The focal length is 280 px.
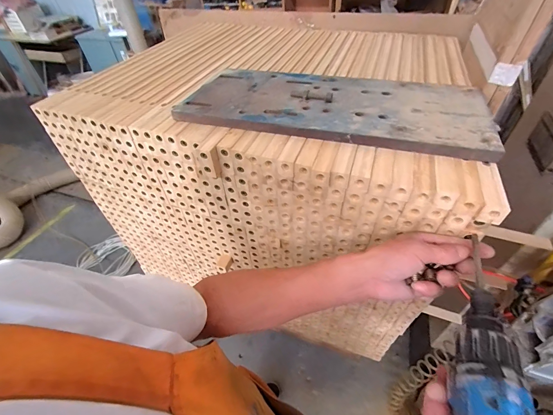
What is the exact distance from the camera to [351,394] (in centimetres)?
126.4

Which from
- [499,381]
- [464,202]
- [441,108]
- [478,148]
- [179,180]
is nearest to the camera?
[499,381]

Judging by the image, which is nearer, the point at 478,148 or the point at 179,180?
the point at 478,148

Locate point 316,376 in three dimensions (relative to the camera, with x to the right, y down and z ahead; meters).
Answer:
(0.191, 0.812, 1.342)

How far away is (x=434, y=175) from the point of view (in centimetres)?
33.7

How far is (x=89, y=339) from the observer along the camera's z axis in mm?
195

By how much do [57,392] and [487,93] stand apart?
639mm

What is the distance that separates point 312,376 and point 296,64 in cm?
134.8

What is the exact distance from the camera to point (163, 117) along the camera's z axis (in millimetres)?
484

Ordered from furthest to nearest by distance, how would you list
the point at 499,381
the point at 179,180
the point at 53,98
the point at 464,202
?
the point at 53,98, the point at 179,180, the point at 464,202, the point at 499,381

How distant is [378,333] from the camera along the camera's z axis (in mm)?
650

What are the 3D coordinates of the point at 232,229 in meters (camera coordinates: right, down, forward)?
(-0.088, 0.044, 0.556)

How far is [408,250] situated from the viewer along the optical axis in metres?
0.32

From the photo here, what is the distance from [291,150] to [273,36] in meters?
0.62

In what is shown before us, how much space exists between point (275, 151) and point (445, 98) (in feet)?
0.96

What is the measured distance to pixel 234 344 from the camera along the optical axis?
1503 millimetres

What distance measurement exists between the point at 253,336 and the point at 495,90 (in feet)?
4.85

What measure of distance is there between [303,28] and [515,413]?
3.238 feet

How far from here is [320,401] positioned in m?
1.28

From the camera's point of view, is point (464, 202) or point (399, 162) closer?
point (464, 202)

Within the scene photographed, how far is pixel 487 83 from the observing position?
46.0 centimetres

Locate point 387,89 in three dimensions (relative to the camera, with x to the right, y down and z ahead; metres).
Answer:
(0.193, -0.205, 0.485)
